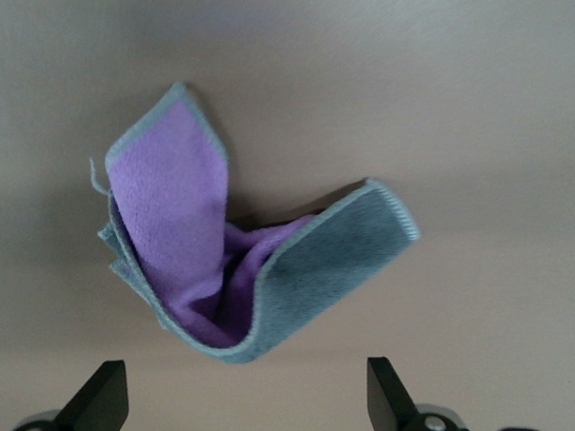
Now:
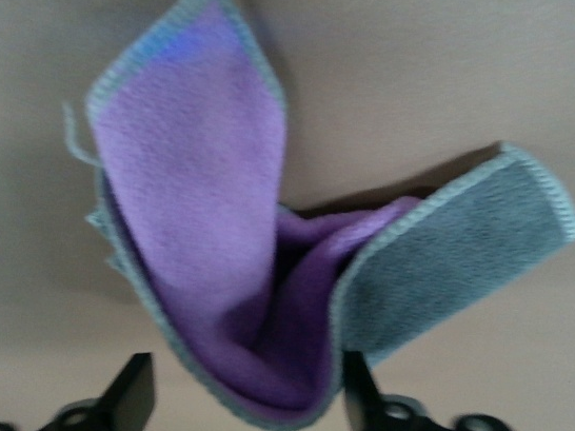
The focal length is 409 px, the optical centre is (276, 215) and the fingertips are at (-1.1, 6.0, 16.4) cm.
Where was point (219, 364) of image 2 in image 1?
[185, 324]
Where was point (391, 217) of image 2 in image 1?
[297, 227]
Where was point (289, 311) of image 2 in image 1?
[235, 293]
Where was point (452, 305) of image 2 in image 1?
[343, 286]
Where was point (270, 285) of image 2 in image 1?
[221, 274]
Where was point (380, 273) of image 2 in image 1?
[292, 264]
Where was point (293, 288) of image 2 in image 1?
[237, 277]
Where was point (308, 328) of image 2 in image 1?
[244, 302]
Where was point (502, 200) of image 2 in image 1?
[366, 214]
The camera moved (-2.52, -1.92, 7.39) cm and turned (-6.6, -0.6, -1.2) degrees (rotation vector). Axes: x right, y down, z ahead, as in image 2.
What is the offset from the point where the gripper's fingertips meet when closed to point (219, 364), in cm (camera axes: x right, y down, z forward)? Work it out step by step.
Same point in image 1: (185, 324)
Lens distortion: small
Corrected for the turn = (185, 324) rotated by (6.6, 0.6, 1.2) degrees = (190, 273)
Shift in y = 273 - 364 = -91 px
Pixels from centre = 273 - 215 = 58 px
Depth = (focal length * move down - pixels from centre * move ahead) / shift = (409 * (-1.92) - 58 * 7.39) / (-91) = (-785.28 - 428.62) / (-91) = -1213.9 / (-91) = 13.3 cm
Right of the camera = (x - centre x) * depth / focal length = (219 - 276) * 13.3 / 409 = -1.9 cm
Down from the camera = (y - centre y) * depth / focal length = (364 - 215) * 13.3 / 409 = 4.8 cm
From the fingertips = (right, down, depth) - fingertips = (-1.9, 4.8, 13.3) - (-1.1, 6.0, 16.4) = (-0.8, -1.2, -3.1) cm
Between the fingers? maybe
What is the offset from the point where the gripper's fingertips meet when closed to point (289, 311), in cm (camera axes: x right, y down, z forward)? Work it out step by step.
Same point in image 1: (235, 293)
Lens distortion: small
Corrected for the turn = (235, 293) rotated by (6.6, 0.6, 1.2) degrees = (239, 244)
Shift in y = 244 - 311 = -67 px
Pixels from centre = 244 - 215 = 29 px
Depth = (focal length * move down - pixels from centre * move ahead) / shift = (409 * (-1.92) - 29 * 7.39) / (-67) = (-785.28 - 214.31) / (-67) = -999.59 / (-67) = 14.9 cm
Right of the camera = (x - centre x) * depth / focal length = (289 - 276) * 14.9 / 409 = 0.5 cm
Down from the camera = (y - centre y) * depth / focal length = (311 - 215) * 14.9 / 409 = 3.5 cm
From the fingertips = (right, down, depth) - fingertips = (0.5, 3.5, 14.9) - (-1.1, 6.0, 16.4) = (1.6, -2.5, -1.5) cm
Between the fingers? no
